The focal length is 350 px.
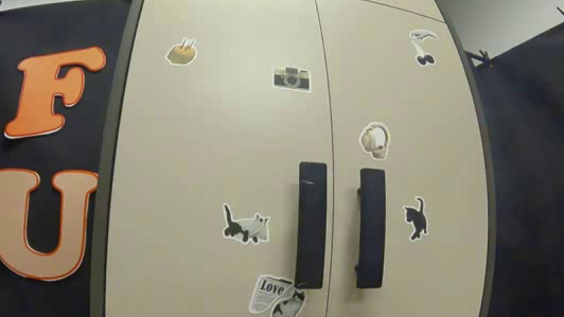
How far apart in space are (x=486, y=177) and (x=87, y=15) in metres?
1.178

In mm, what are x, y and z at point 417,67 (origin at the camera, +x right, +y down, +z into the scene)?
(209, -159, 473)

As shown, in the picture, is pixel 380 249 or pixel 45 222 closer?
pixel 380 249

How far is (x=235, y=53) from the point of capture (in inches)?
16.33

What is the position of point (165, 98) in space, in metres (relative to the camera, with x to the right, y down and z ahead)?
(-0.133, -0.085, 0.380)

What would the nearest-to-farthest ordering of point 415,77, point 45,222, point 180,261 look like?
point 180,261
point 415,77
point 45,222

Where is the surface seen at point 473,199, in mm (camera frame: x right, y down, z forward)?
(282, 54, 436)

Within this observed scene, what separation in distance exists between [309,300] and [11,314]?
2.829ft

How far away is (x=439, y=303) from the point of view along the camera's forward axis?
38.4 cm

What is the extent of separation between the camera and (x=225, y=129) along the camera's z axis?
0.385 m

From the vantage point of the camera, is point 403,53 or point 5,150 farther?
point 5,150

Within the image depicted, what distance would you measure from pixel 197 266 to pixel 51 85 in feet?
2.686

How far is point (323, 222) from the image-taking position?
1.146 ft

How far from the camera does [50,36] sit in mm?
857

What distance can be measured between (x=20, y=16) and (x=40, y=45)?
0.811 feet

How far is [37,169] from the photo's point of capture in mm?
730

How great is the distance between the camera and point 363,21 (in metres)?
0.473

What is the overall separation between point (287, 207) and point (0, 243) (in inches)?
31.96

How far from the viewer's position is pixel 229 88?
400mm

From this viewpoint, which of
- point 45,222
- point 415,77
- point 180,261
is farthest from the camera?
point 45,222

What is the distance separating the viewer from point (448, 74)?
1.594 feet

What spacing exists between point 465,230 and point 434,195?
0.080 meters
